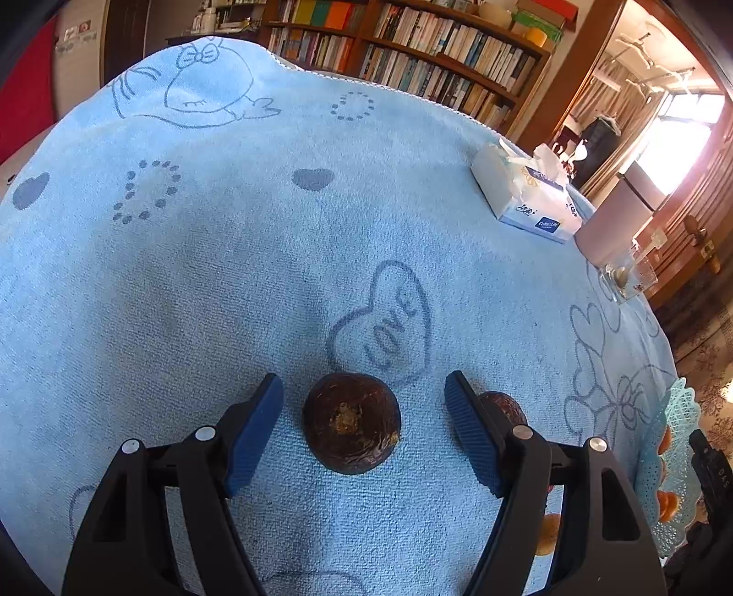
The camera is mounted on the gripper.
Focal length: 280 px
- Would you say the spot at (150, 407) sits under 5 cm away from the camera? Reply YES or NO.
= NO
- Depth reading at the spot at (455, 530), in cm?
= 10.1
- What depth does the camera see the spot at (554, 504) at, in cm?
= 11.7
